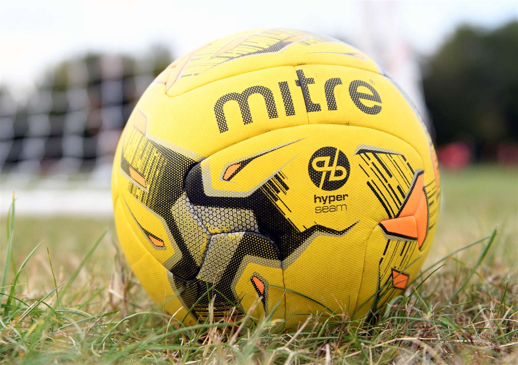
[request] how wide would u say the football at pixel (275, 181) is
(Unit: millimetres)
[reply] 220
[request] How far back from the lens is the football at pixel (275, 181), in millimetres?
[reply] 458
